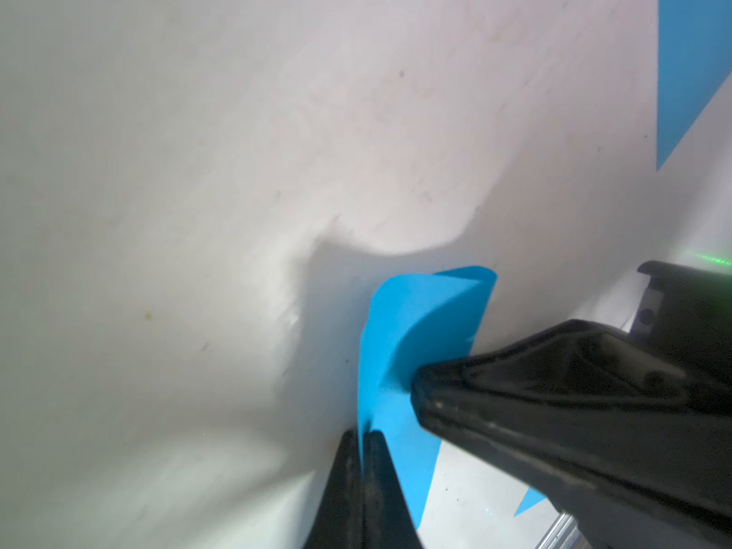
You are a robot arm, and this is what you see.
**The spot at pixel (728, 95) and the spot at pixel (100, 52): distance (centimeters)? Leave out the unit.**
23.9

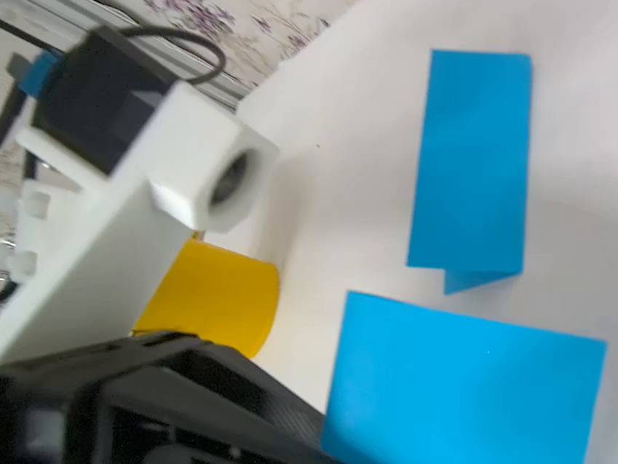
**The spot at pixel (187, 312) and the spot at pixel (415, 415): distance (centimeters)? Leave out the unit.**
33.4

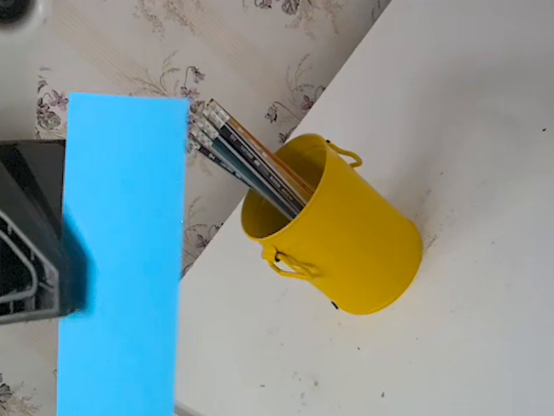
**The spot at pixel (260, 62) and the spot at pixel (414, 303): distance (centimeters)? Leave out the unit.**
39.9

